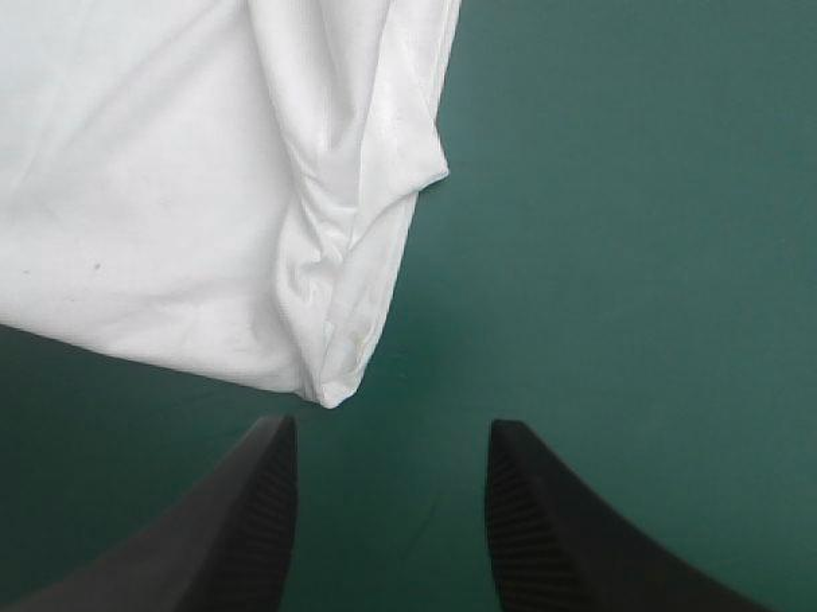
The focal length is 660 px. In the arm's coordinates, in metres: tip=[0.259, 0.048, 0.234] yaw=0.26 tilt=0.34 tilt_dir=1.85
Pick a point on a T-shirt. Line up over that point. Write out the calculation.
T-shirt: at (337, 382)
Where the gripper would land: (389, 362)
Offset right in the picture ≈ -0.021 m
Offset up in the picture ≈ -0.008 m
Picture right, in the arm's axes = (cos(yaw), sin(yaw)) = (cos(0.26), sin(0.26)) = (0.966, 0.257)
Picture up, in the arm's axes = (-sin(yaw), cos(yaw)) = (-0.257, 0.966)
Move = offset right * picture right + offset up * picture up = -0.021 * (0.966, 0.257) + (-0.008) * (-0.257, 0.966) = (-0.018, -0.013) m
Target = tip + move = (0.259, 0.048) + (-0.018, -0.013) = (0.241, 0.035) m
Length of the move = sqrt((-0.018)^2 + (-0.013)^2) = 0.022 m
Lined up to begin with (within 0.02 m)? 0.022 >= 0.02, so no
